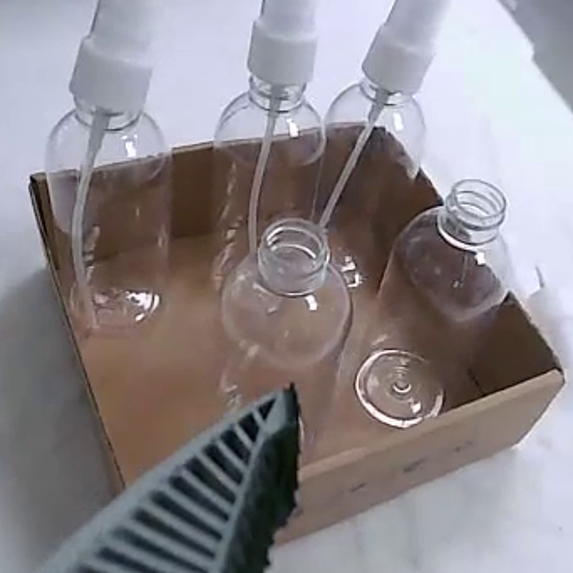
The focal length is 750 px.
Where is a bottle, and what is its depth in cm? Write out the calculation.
Location: (106, 158)
Edges: (47, 147), (164, 143)
Size in pixels = sqrt((164 - 47)**2 + (147 - 143)**2) = 117 px
Actual size ~ 4.0 cm
Depth = focal length * actual size / size in pixels = 750 * 4.0 / 117 = 25.6 cm
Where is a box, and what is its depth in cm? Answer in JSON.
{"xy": [149, 381], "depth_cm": 31.2}
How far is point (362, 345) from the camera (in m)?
0.324
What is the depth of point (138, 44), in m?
0.239
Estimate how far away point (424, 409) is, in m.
0.315
